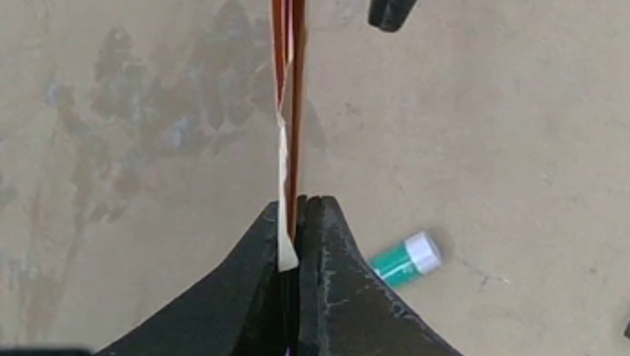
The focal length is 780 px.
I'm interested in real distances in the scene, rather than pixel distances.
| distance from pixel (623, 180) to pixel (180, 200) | 25 cm. |
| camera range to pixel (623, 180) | 39 cm. |
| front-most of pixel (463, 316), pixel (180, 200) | Pixel (463, 316). |
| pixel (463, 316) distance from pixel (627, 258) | 9 cm. |
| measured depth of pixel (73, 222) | 50 cm. |
